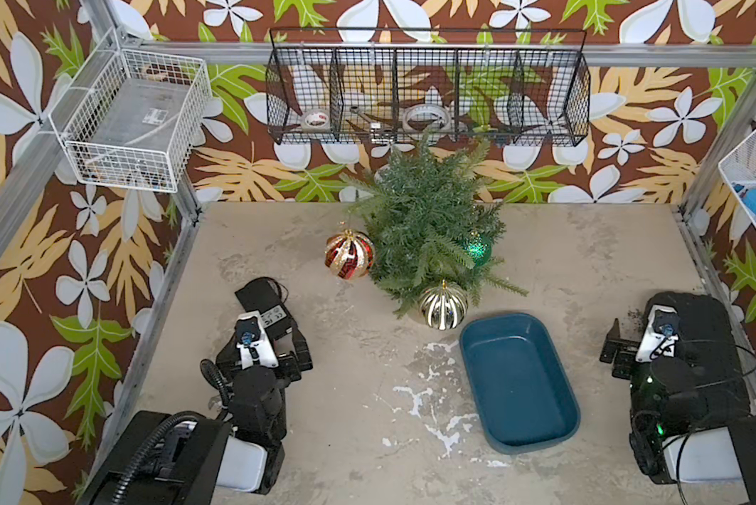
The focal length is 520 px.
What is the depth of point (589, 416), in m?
0.916
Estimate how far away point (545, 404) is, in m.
0.948
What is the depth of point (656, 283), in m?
1.111
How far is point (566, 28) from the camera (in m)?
0.931
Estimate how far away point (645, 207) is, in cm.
126.0
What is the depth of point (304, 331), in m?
1.026
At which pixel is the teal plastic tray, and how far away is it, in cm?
(521, 389), 94.7 cm
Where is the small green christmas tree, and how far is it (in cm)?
(432, 226), 83.1 cm
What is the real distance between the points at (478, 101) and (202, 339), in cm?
70.5
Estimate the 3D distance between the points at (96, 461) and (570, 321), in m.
0.909
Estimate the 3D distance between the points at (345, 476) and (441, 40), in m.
0.775
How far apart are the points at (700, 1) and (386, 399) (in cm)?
88.5
